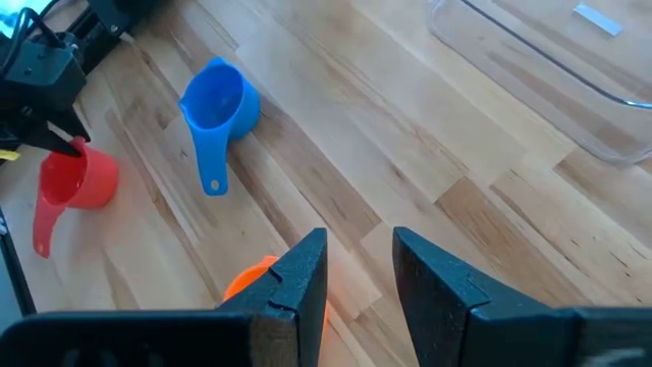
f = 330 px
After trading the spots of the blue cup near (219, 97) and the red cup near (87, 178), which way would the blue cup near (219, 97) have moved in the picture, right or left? Left.
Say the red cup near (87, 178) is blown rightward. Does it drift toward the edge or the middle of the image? The middle.
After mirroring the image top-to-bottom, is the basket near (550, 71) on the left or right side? Right.
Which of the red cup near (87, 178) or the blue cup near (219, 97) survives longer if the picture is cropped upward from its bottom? The blue cup.
